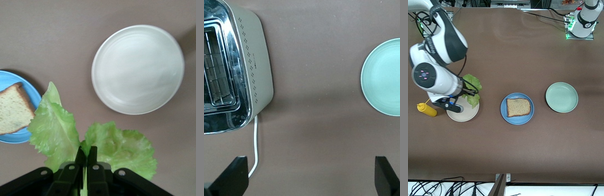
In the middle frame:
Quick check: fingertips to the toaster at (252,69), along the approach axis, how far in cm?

~25.9 centimetres.

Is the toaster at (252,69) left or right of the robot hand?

Left.

